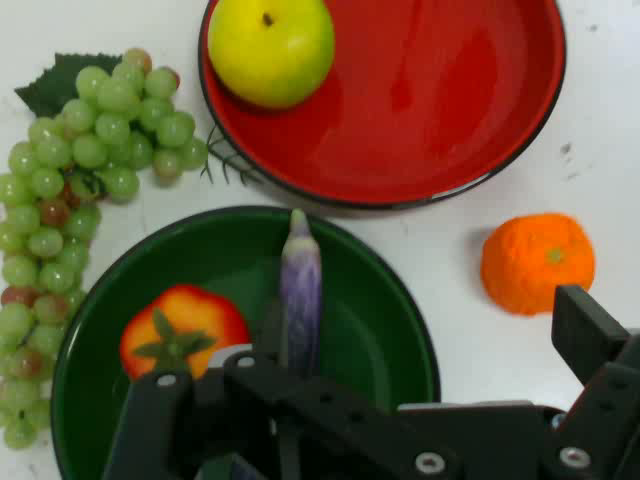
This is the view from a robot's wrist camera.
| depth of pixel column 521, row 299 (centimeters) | 33.5 |
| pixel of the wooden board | not in frame |
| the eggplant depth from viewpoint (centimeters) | 34.1 |
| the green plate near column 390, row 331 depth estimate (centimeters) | 36.2 |
